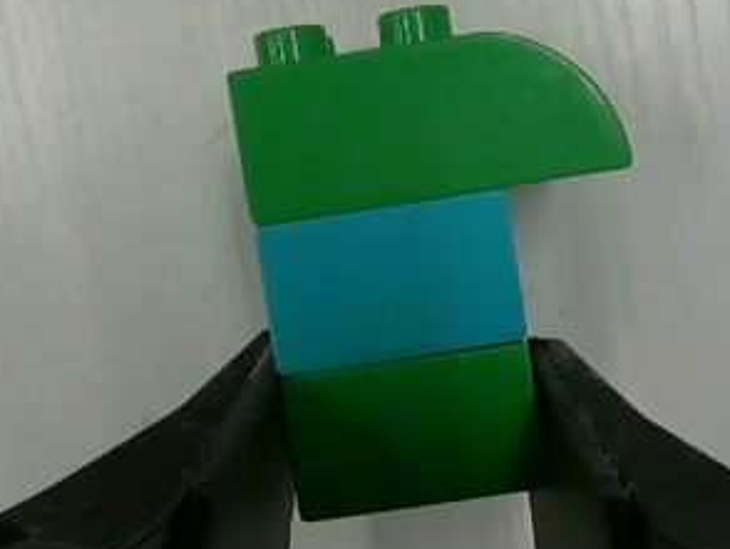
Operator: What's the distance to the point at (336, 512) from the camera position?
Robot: Depth: 12.7 cm.
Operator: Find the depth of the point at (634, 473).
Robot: Approximately 9.0 cm.
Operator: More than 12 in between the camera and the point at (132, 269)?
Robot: no
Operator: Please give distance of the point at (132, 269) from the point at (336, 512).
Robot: Best guess: 6.3 cm.
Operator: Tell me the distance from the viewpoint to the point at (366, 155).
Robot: I'd estimate 11.9 cm.
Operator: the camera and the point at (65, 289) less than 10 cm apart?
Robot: no
